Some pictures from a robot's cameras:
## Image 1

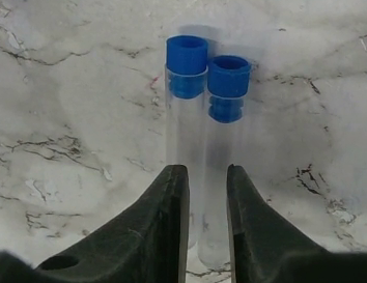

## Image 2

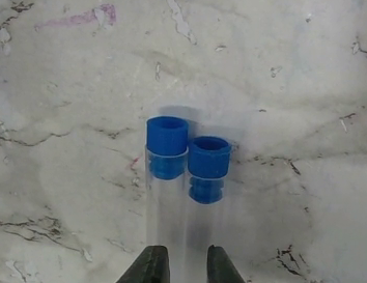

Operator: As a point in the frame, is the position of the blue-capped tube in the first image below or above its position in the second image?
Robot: Above.
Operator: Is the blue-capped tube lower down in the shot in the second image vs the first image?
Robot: Yes.
